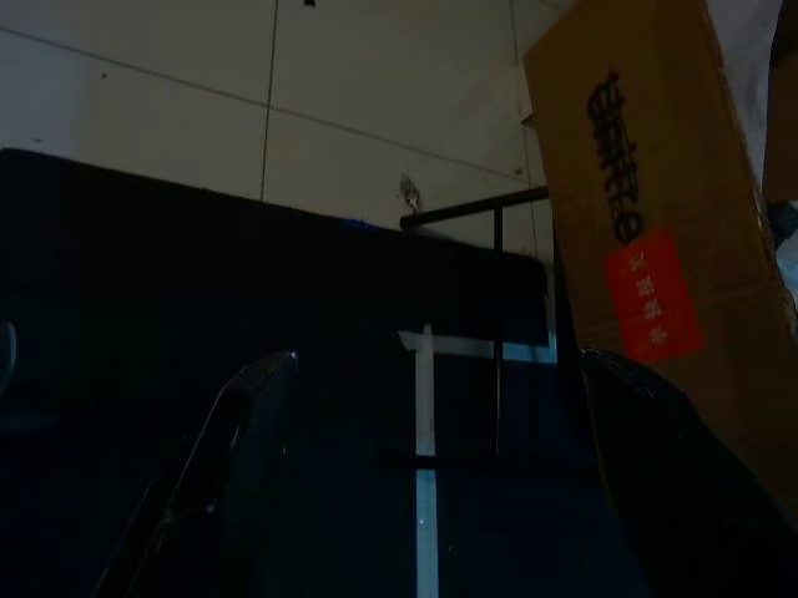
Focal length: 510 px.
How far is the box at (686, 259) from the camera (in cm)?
44.2
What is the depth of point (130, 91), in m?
0.821
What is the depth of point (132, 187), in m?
0.757
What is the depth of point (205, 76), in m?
0.896
